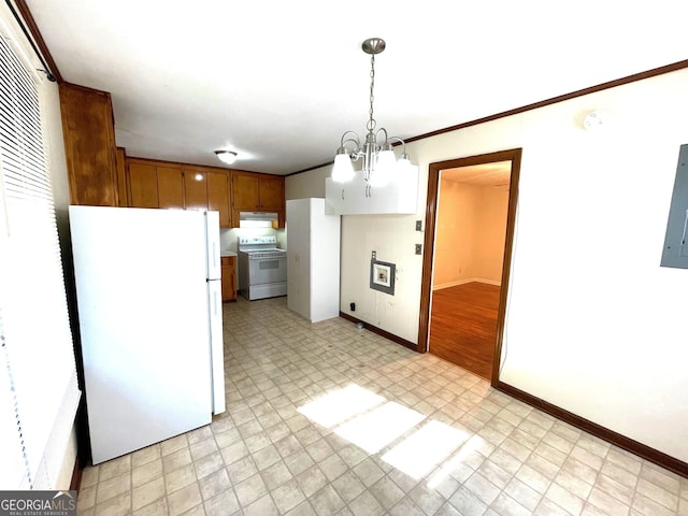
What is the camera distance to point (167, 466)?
1.77m

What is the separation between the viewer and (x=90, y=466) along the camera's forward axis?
177 cm

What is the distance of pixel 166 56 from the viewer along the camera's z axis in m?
1.67

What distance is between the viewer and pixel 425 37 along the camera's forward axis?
146 centimetres

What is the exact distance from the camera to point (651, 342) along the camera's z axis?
1812 mm

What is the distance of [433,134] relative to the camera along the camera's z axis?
2.96 m

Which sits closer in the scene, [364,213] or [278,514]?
[278,514]

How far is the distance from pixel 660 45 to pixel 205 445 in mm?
3542

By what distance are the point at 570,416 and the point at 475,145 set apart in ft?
7.69

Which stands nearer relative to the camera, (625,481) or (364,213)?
(625,481)

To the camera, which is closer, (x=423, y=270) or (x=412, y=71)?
(x=412, y=71)

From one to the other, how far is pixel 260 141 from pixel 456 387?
335 centimetres

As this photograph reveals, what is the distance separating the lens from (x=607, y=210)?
1926 mm

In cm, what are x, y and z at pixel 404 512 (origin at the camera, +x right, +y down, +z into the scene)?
(32, 134, 150)

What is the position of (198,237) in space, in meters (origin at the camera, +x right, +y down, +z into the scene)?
(-1.00, -0.14, 1.95)

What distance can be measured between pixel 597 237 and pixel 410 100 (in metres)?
1.66

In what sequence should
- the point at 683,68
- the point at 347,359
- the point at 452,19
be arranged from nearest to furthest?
1. the point at 452,19
2. the point at 683,68
3. the point at 347,359

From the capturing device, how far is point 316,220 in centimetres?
404

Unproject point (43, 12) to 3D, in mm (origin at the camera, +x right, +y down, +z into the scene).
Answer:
(-1379, -1128, 1307)

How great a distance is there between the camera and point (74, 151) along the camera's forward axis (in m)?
1.98

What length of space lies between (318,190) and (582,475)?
437cm

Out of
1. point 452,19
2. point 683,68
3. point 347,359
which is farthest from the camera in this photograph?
point 347,359

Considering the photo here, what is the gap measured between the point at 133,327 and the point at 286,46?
1.90 meters
